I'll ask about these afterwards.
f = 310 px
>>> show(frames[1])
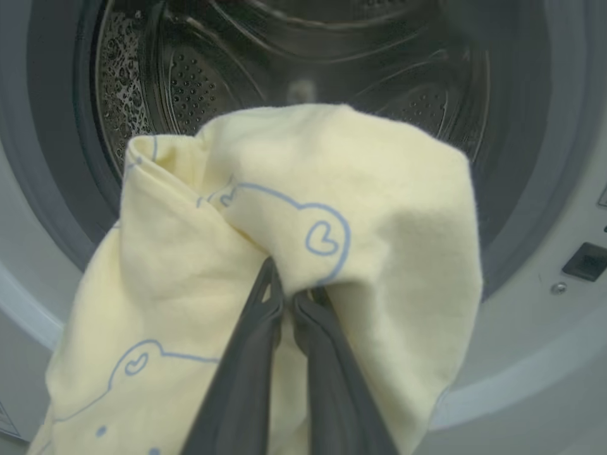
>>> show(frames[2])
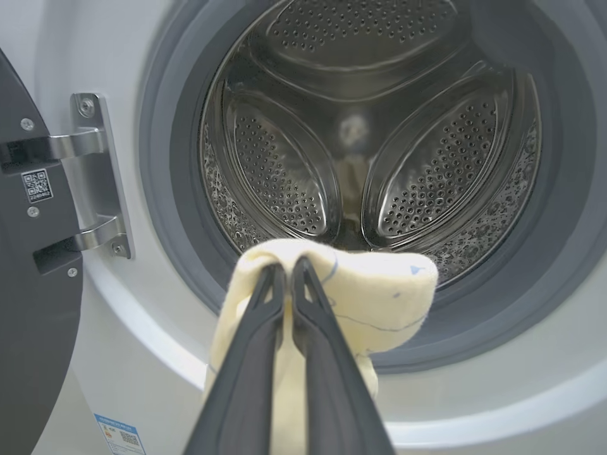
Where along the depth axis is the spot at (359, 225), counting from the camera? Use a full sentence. The estimated depth of the spot at (359, 225) from the camera is 59.5 cm.
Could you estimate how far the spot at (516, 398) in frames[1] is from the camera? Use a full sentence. The distance from the camera to the spot at (516, 398) in frames[1] is 21.6 cm.
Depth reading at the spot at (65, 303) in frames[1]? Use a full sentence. The range from the camera to the spot at (65, 303) in frames[1] is 23.6 cm.
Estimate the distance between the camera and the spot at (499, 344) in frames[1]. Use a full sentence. The spot at (499, 344) in frames[1] lies at roughly 21.1 cm from the camera.
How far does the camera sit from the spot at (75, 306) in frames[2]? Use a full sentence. The photo places the spot at (75, 306) in frames[2] at a depth of 22.8 cm.
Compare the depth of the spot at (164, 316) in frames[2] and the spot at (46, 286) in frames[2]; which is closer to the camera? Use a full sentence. Between the spot at (164, 316) in frames[2] and the spot at (46, 286) in frames[2], the one closer to the camera is the spot at (46, 286) in frames[2].
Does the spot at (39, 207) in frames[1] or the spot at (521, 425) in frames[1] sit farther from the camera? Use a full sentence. Of the two, the spot at (39, 207) in frames[1] and the spot at (521, 425) in frames[1], the farther is the spot at (521, 425) in frames[1].
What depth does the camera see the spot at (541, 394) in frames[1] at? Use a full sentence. The distance between the camera and the spot at (541, 394) in frames[1] comes out to 21.1 cm.
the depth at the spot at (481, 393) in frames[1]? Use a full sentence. The spot at (481, 393) in frames[1] has a depth from the camera of 22.4 cm.
